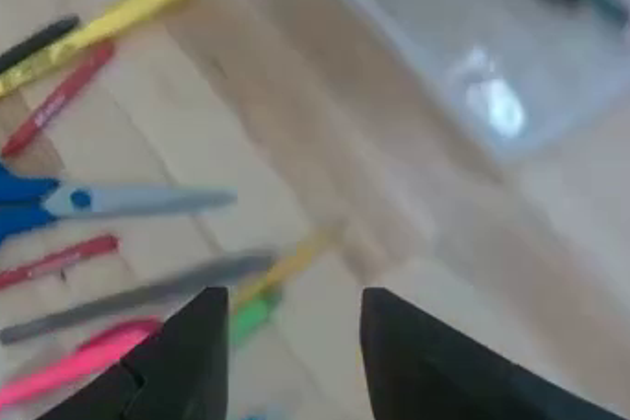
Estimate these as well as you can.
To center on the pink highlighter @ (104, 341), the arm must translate left.
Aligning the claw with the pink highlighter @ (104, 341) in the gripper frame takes 8 centimeters to the left and 11 centimeters down.
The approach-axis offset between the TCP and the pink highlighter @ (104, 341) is 16 centimeters.
